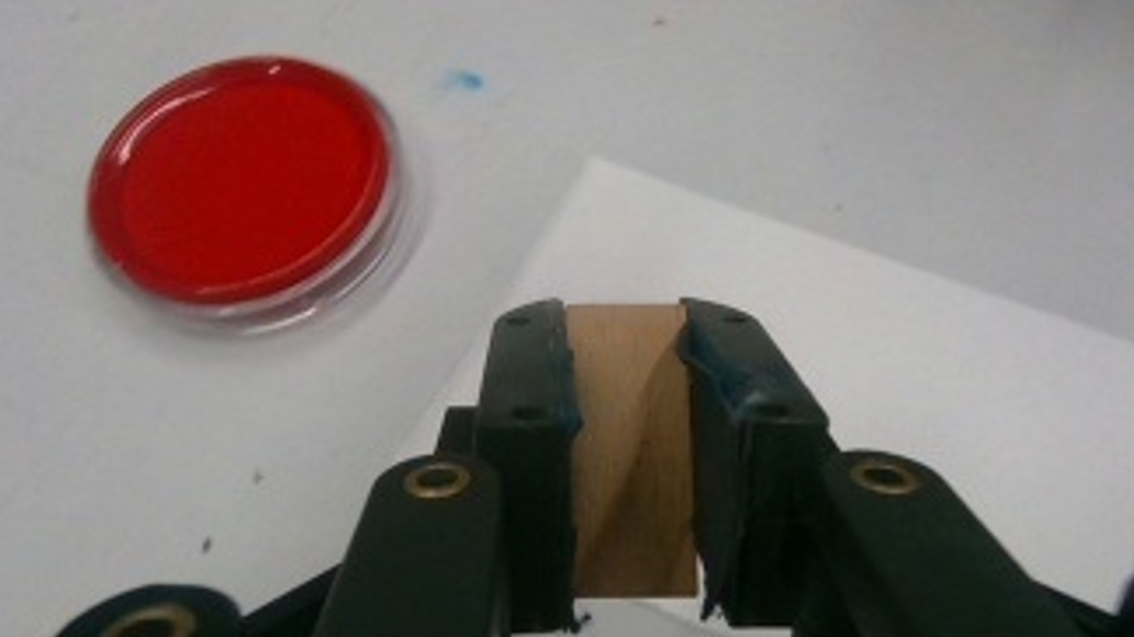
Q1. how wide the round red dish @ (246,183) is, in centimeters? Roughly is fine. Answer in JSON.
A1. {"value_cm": 8}

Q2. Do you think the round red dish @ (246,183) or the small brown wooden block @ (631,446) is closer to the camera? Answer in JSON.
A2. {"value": "small brown wooden block"}

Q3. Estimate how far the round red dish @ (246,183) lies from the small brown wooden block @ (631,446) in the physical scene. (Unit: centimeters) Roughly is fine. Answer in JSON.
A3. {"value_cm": 14}

